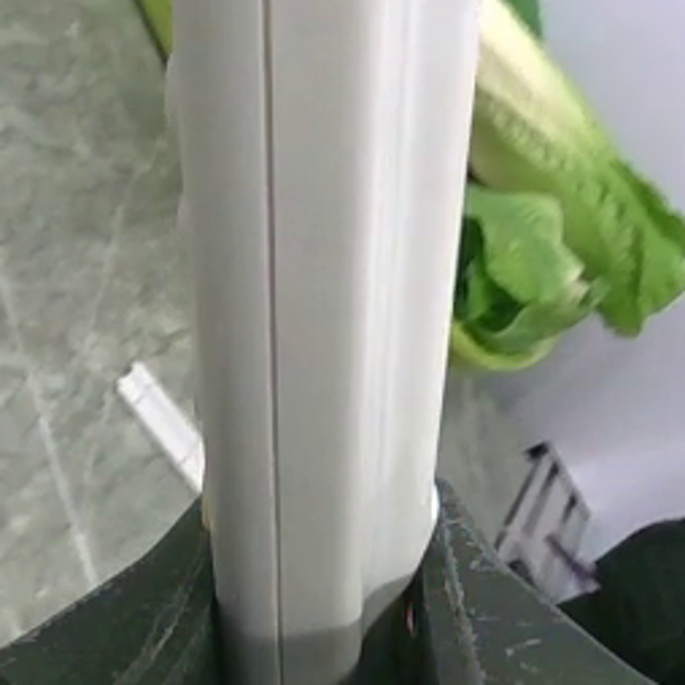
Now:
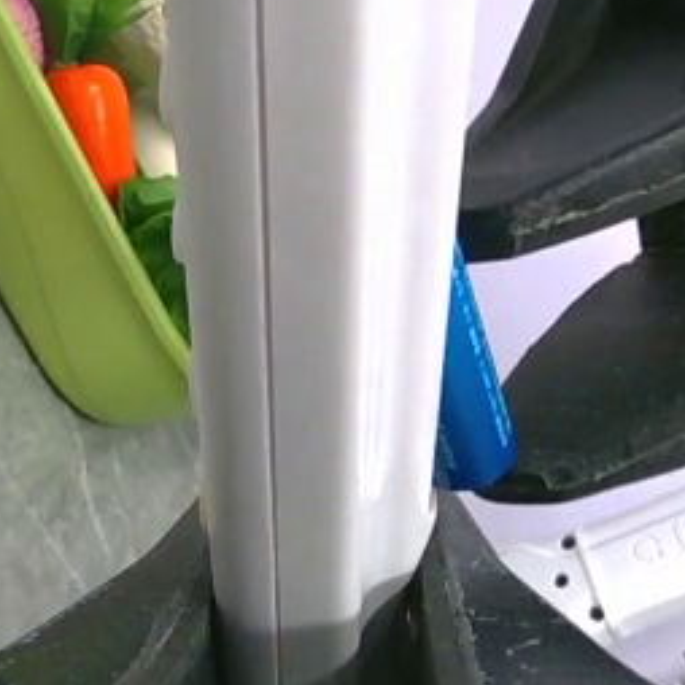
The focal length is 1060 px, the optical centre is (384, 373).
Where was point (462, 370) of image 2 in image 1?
moved
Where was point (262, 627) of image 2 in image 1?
moved
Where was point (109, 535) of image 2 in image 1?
hidden
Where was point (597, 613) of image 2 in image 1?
out of view
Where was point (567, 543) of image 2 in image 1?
out of view
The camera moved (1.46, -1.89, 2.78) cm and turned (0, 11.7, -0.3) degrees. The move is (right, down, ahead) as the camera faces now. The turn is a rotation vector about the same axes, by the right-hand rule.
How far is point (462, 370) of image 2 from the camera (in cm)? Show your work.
In image 1: it moved, so can't triangulate
Depth by eye ≈ 11.0 cm
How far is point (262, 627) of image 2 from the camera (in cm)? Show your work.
In image 1: it moved, so can't triangulate
Depth by eye ≈ 9.4 cm
